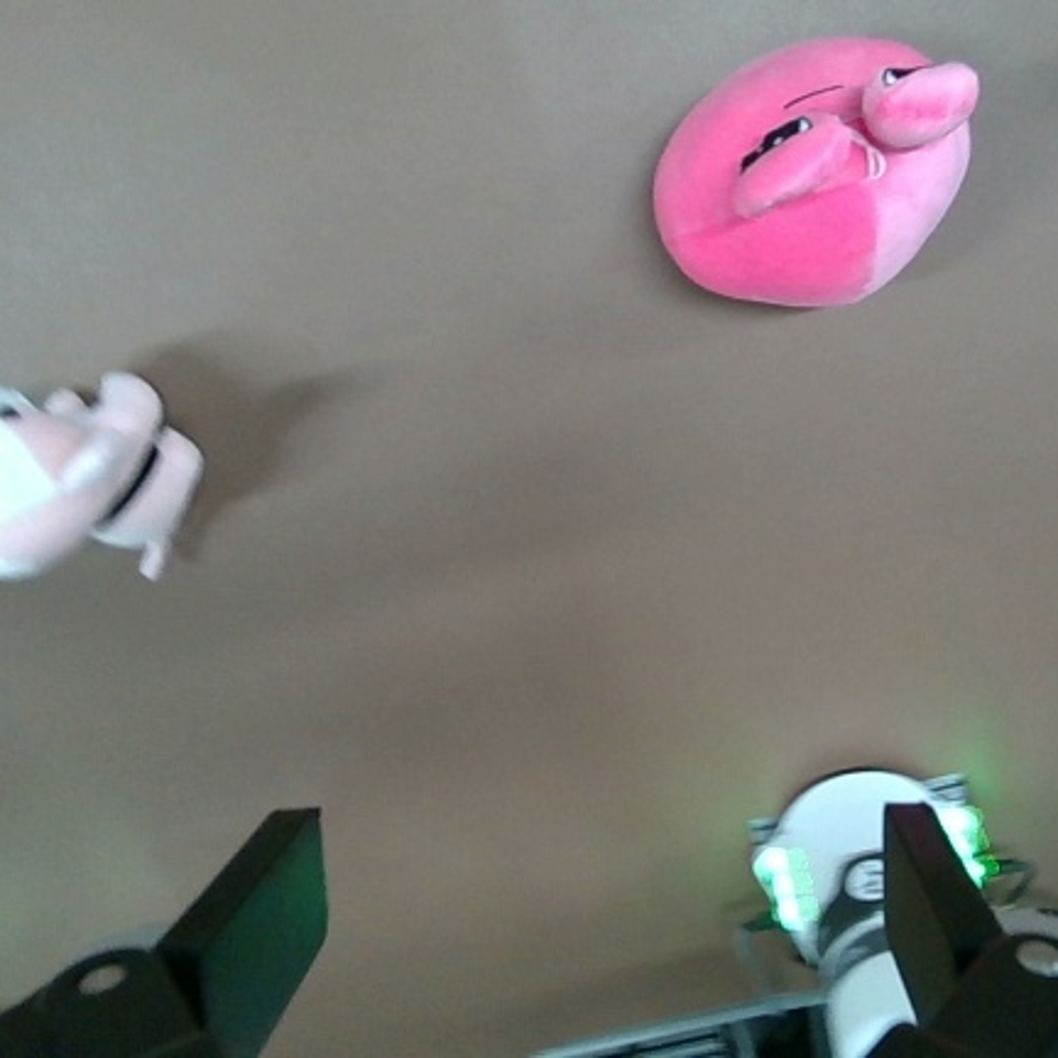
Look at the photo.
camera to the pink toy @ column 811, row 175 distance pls Its depth is about 0.450 m.
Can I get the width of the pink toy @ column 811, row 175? Around 0.169 m across.
